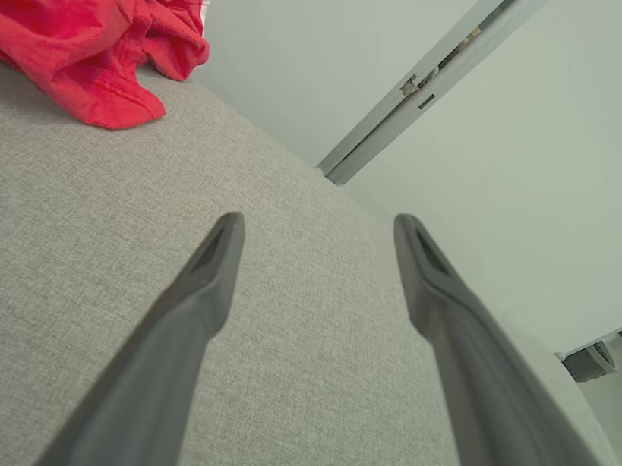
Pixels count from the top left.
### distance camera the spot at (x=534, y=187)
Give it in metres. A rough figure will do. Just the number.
0.78

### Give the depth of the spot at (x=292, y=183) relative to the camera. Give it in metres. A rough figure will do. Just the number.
0.39

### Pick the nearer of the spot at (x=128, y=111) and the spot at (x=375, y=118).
spot at (x=128, y=111)

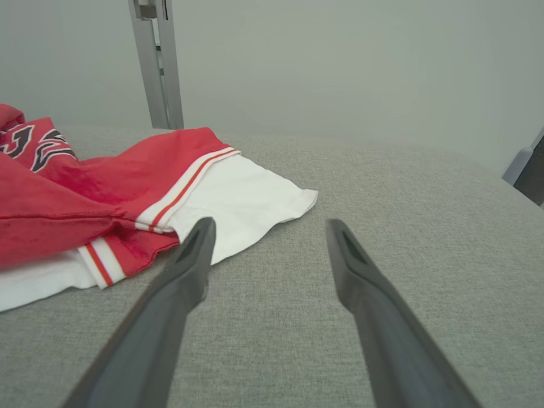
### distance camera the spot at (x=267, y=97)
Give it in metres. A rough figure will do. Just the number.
0.64

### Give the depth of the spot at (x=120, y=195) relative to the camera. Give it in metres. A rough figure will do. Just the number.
0.21

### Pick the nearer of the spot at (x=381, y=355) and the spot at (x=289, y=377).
spot at (x=381, y=355)

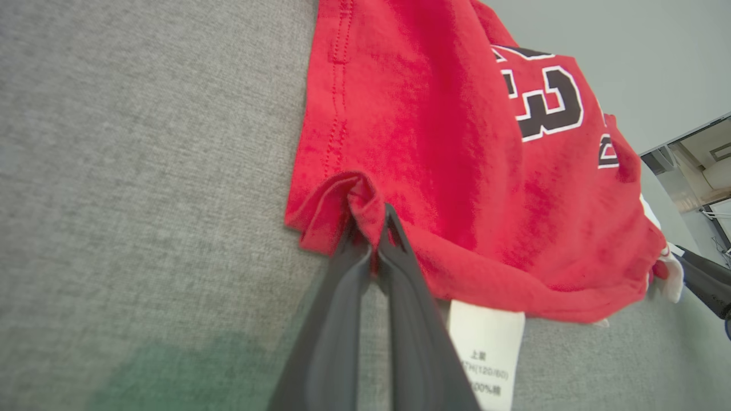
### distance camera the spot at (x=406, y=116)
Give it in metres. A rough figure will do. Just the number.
0.14

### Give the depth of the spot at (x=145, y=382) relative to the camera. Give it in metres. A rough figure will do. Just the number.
0.07

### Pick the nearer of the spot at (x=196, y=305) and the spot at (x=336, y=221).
spot at (x=196, y=305)

